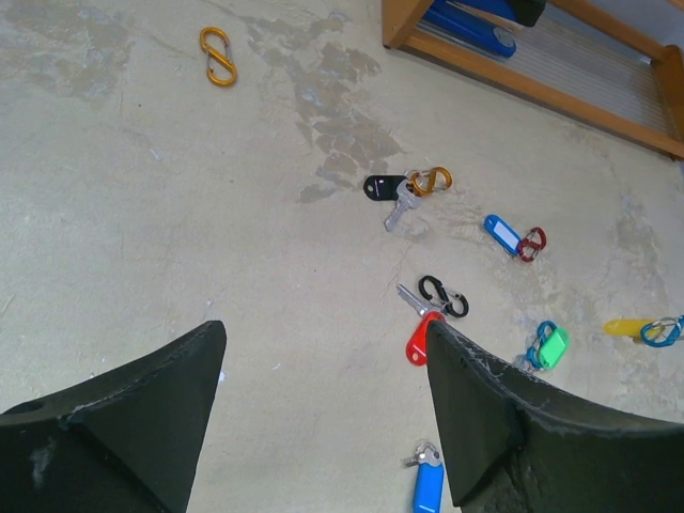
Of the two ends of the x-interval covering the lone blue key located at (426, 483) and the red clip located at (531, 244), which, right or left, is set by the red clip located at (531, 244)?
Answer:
right
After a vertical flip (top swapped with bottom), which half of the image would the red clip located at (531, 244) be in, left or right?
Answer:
right
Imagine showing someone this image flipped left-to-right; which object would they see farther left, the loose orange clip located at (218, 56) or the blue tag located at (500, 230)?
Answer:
the blue tag
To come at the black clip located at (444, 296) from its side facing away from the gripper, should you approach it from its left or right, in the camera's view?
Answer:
right
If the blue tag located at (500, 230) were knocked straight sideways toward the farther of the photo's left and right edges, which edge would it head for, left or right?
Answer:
left
